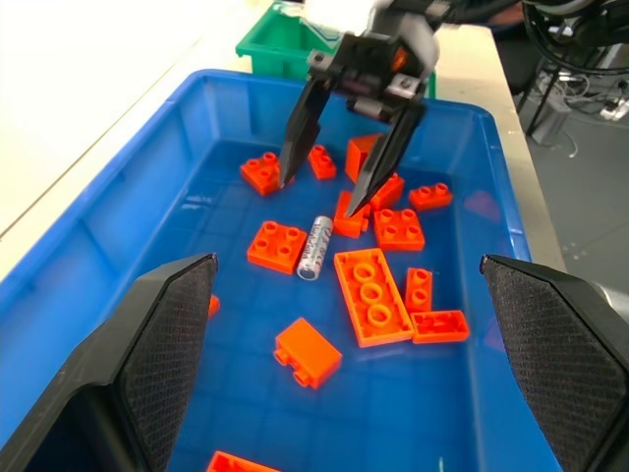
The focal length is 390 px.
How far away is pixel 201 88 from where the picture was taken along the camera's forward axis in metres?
0.30

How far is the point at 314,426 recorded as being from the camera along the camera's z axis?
185 mm

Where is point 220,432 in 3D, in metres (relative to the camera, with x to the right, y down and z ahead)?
(-0.044, 0.090, 0.180)

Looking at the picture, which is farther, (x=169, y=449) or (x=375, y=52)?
(x=375, y=52)

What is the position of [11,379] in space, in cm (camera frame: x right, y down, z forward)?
(-12.6, 5.8, 15.9)

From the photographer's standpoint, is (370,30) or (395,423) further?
(370,30)

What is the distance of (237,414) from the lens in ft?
0.61

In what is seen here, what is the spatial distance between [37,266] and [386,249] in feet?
0.62

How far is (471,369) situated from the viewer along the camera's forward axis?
0.20 meters

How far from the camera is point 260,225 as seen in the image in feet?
0.87

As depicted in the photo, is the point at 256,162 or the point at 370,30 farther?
the point at 256,162

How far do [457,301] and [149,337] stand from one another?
8.09 inches

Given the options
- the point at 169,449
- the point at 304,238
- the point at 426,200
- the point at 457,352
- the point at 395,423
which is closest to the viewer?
the point at 169,449

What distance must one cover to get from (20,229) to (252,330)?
0.557 ft

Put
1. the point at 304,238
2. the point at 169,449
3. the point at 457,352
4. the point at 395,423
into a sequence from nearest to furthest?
the point at 169,449
the point at 395,423
the point at 457,352
the point at 304,238

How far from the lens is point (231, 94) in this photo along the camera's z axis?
12.01 inches

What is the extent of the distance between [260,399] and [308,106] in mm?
178

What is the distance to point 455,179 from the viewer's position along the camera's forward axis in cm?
29.8

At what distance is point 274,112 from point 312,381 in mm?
210

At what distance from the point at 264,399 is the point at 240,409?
1.3 cm

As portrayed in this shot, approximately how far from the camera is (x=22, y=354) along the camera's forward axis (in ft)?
0.54

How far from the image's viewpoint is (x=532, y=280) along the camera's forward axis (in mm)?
81

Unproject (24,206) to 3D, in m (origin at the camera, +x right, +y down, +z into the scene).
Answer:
(-0.200, -0.022, 0.263)
